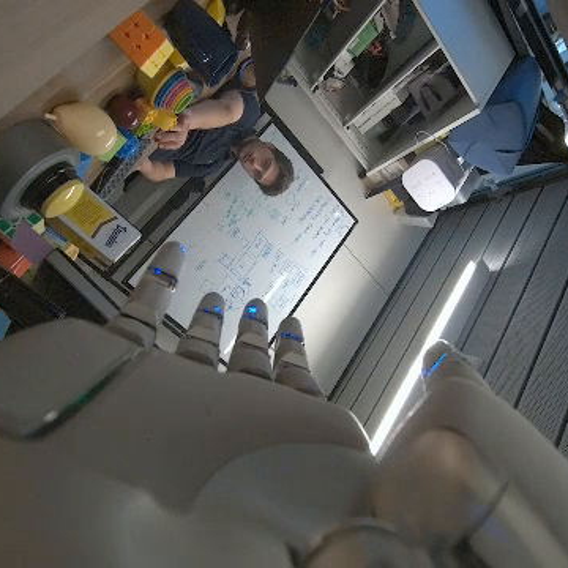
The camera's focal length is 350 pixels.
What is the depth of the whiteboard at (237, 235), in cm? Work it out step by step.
Physical span ~ 73.4 cm
Edge pixels: (201, 202), (304, 295)
Span in the image = sqrt((304 - 201)**2 + (295 - 202)**2) = 139 px
Depth = focal length * physical span / span in the image = 350 * 73.4 / 139 = 184.8 cm
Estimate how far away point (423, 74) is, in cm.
177.2
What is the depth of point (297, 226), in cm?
204.7
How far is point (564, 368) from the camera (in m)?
1.424
